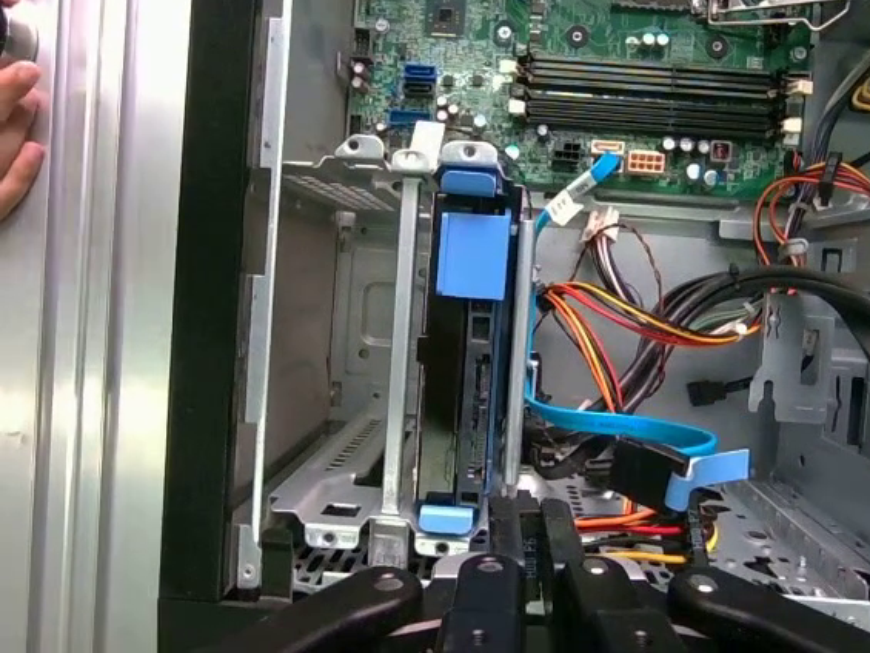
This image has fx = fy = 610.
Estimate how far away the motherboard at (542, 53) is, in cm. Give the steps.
Physical size ≈ 24.2 cm
Edges: (353, 51), (809, 58)
Apparent size = √((809 - 353)² + (58 - 51)²) = 456 px
Distance = focal length · physical size / apparent size = 610 · 24.2 / 456 = 32.4 cm
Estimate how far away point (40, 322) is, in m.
0.35
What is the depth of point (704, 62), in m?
0.32
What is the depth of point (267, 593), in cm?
18.1
